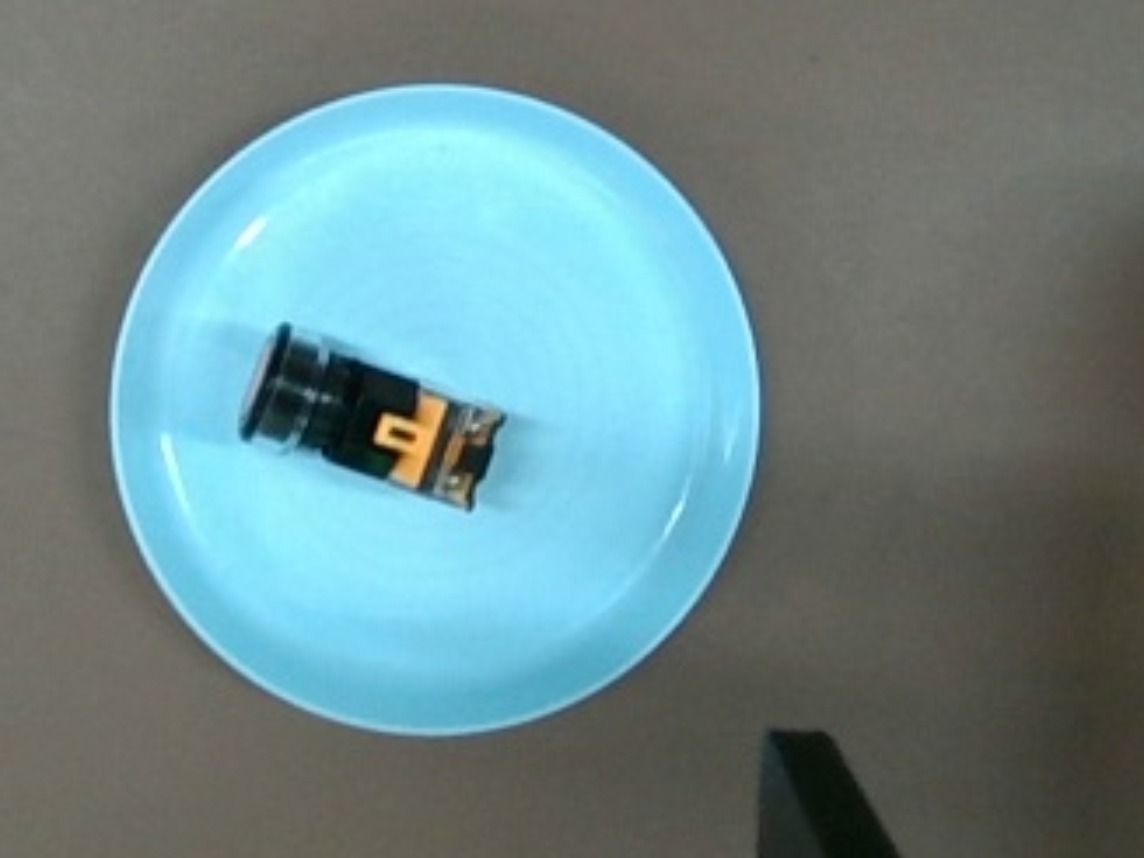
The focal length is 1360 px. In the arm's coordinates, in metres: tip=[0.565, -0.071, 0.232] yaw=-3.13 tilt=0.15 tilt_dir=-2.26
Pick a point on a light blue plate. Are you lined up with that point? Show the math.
Light blue plate: at (470, 239)
Where the gripper would land: (336, 523)
Gap right in the picture: about 0.041 m
Gap up in the picture: about 0.083 m
Picture right, in the arm's axes = (cos(yaw), sin(yaw)) = (cos(-3.13), sin(-3.13)) = (-1.000, -0.012)
Picture up, in the arm's axes = (-sin(yaw), cos(yaw)) = (0.012, -1.000)
Move = gap right * picture right + gap up * picture up = 0.041 * (-1.000, -0.012) + 0.083 * (0.012, -1.000) = (-0.040, -0.083) m
Target = tip + move = (0.565, -0.071) + (-0.040, -0.083) = (0.525, -0.154) m
Distance to move = sqrt((-0.040)^2 + (-0.083)^2) = 0.092 m
Lined up (within 0.02 m)? 0.092 >= 0.02, so no
